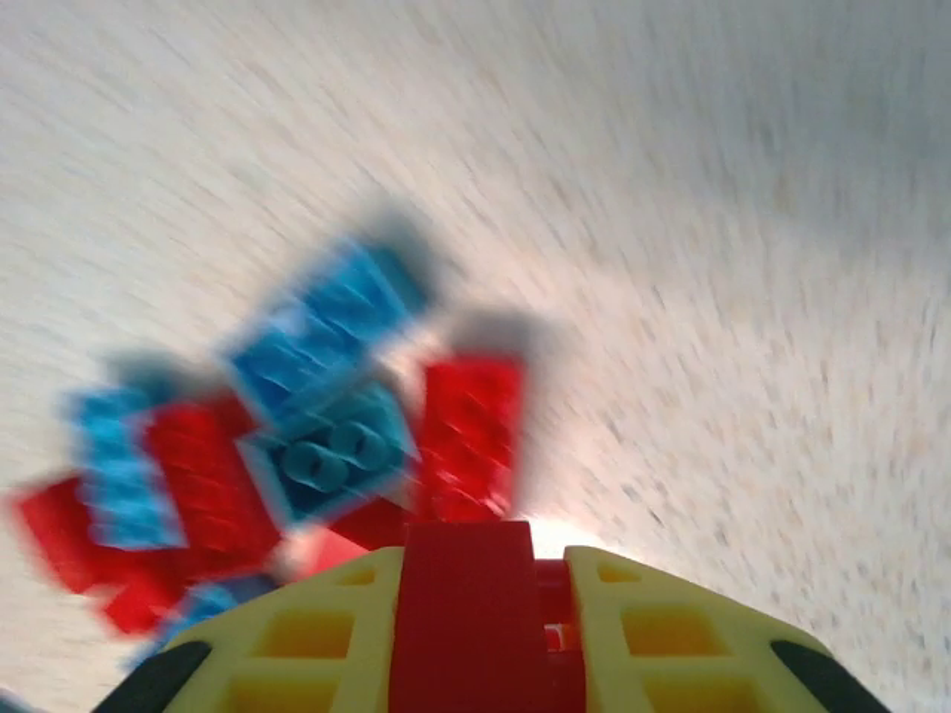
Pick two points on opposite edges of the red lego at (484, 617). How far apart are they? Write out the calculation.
Real size ≈ 1.9 cm
Opposite edges: (396, 617), (543, 617)
Size in the image = 543 − 396 = 147 px
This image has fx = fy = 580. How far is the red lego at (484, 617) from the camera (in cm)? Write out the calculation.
Depth = focal length × real size / size in the image = 580 × 1.9 / 147 = 7.5 cm
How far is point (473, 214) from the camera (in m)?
0.187
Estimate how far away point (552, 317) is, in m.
0.187
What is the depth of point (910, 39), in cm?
15.1
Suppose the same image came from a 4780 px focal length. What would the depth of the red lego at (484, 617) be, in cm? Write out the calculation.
Depth = focal length × real size / size in the image = 4780 × 1.9 / 147 = 61.8 cm
